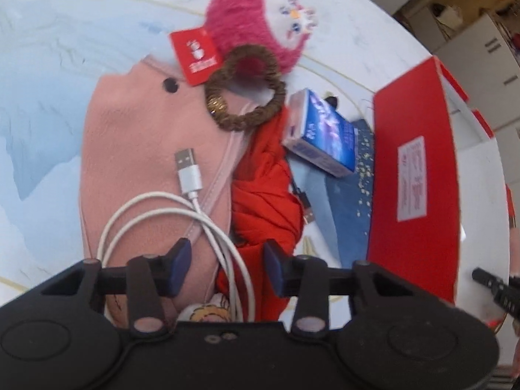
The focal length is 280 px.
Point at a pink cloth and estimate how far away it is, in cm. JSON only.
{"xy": [136, 124], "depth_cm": 17.0}
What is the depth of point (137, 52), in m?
0.22
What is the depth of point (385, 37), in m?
0.40
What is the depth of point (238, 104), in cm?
22.3
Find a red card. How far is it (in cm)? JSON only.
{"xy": [194, 47], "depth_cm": 19.6}
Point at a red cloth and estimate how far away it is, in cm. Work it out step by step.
Position in the image: (266, 211)
Edges: (231, 221), (302, 210)
Size in pixels = sqrt((302 - 231)^2 + (221 - 210)^2) = 72 px
Real size ≈ 4.8 cm
Distance from the camera = focal length * real size / size in pixels = 280 * 4.8 / 72 = 18.7 cm
